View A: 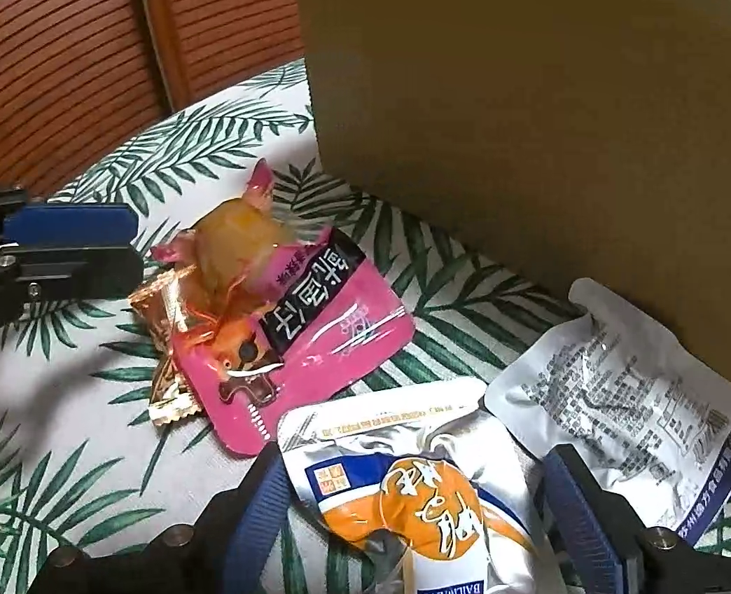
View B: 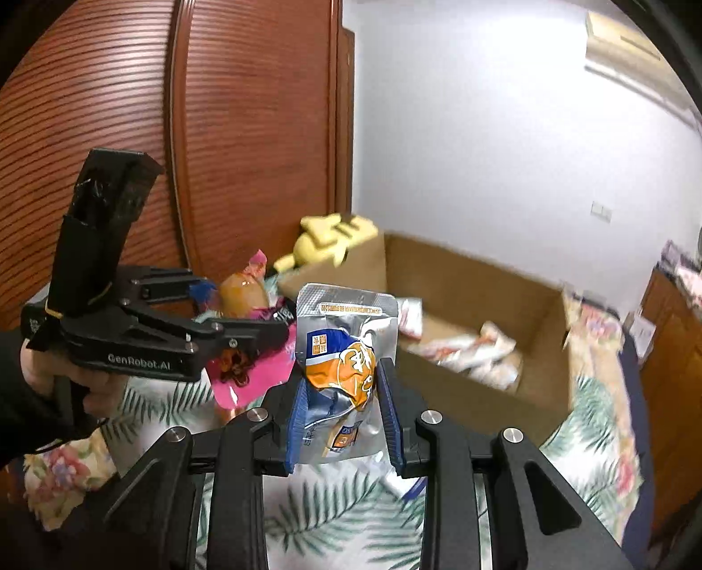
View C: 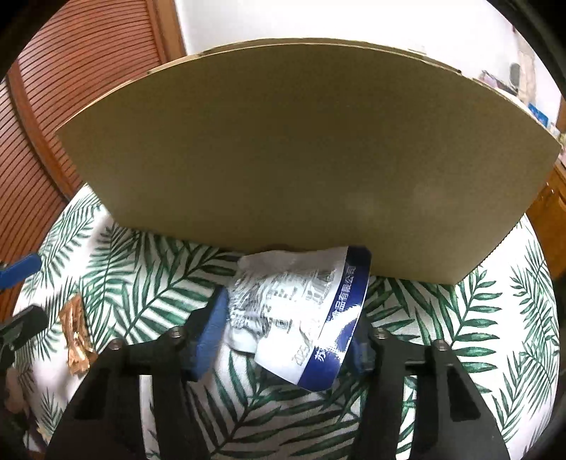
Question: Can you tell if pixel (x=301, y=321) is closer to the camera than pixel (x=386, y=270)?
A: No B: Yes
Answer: B

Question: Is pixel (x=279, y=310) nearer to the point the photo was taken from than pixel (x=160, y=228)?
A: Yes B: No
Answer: A

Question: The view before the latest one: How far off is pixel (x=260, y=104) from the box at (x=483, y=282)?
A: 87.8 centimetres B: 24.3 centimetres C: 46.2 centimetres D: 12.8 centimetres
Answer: A

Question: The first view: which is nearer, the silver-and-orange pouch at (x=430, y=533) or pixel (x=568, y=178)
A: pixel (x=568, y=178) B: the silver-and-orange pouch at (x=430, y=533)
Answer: B

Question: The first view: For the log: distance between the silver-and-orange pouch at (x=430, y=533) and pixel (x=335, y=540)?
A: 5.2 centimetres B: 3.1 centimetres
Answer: B

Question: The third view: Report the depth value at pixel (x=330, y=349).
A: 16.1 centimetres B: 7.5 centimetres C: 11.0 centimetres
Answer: B

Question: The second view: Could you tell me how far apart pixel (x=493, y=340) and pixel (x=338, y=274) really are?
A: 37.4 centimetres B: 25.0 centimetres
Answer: B

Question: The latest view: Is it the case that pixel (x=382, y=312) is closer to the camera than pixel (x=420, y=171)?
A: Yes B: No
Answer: B

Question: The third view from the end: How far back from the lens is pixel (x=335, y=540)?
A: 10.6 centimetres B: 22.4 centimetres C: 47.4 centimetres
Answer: A

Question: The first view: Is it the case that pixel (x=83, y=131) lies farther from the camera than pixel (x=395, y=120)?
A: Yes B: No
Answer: A

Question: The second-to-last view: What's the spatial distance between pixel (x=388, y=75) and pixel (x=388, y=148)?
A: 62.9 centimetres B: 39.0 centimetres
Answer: A

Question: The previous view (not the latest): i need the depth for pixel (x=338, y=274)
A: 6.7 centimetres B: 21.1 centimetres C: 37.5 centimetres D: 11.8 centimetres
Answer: C

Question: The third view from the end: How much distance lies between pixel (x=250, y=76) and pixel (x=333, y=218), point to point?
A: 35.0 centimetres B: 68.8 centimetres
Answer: B

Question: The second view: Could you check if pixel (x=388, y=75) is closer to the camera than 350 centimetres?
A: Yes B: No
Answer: A

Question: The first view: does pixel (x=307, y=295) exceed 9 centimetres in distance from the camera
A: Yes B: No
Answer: A

